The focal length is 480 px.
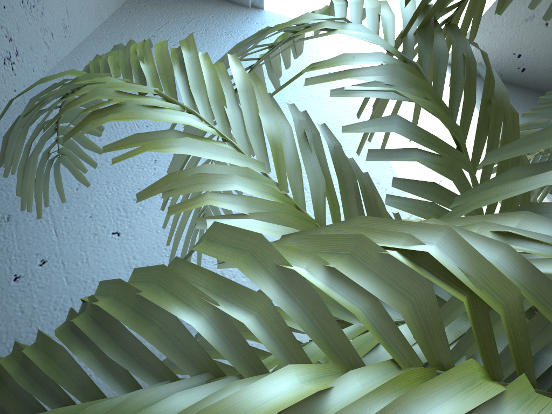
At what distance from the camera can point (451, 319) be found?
0.66 feet

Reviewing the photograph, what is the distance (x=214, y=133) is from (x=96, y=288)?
0.63 meters

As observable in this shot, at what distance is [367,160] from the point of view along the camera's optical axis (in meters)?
0.32

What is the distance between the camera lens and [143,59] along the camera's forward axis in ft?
1.26

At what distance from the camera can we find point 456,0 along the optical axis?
1.77m

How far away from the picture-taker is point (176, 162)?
0.62 meters

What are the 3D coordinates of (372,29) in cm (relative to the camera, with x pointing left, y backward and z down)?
(-8, -39, -14)

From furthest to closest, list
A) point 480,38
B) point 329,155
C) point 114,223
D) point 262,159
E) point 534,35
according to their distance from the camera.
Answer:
1. point 480,38
2. point 534,35
3. point 329,155
4. point 114,223
5. point 262,159

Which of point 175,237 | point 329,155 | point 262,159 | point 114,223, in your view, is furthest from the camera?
point 329,155

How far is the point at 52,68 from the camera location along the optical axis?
4.16ft

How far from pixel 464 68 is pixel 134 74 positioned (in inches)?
10.1

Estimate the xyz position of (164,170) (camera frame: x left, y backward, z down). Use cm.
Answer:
(26, -110, -8)

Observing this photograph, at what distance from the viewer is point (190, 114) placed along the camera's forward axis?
0.35 m

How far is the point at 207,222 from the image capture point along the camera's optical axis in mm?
306

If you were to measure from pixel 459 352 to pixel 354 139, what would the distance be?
1.14m

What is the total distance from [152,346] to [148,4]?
3.99 ft

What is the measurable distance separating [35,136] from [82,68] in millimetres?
873

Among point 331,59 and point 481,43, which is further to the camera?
point 481,43

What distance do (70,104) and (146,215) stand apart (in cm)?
66

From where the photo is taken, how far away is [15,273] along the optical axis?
0.86 m

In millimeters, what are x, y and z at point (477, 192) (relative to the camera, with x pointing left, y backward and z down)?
(-104, -247, -7)

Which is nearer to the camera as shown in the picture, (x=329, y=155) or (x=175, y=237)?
(x=175, y=237)

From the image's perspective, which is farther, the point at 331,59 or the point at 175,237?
the point at 175,237
